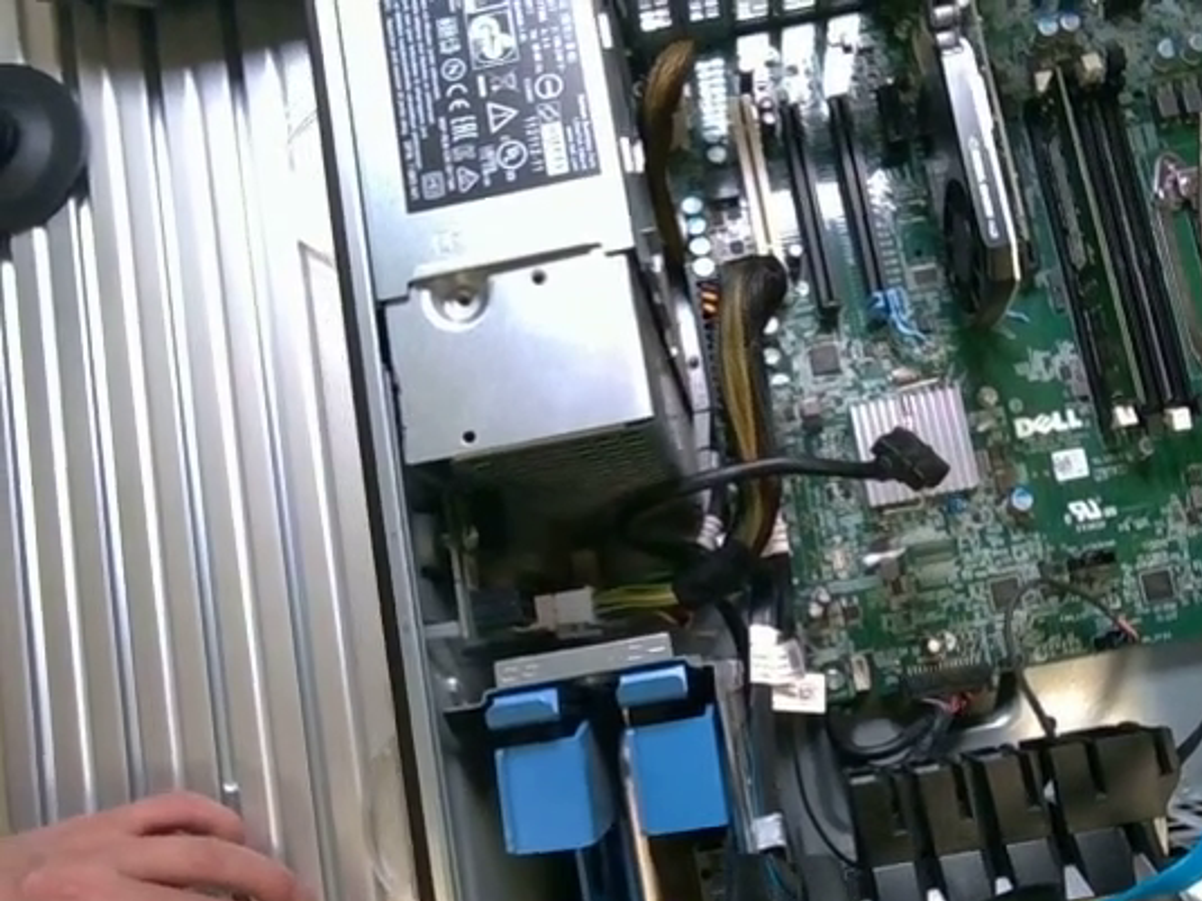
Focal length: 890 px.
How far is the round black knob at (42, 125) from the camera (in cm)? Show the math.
Actual size ≈ 7.5 cm
Opposite edges: (42, 73), (42, 223)
Size in pixels = 223 − 73 = 150 px
Depth = focal length × actual size / size in pixels = 890 × 7.5 / 150 = 44.5 cm
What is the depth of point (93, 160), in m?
0.426
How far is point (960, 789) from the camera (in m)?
0.275
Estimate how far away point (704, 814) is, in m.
0.215
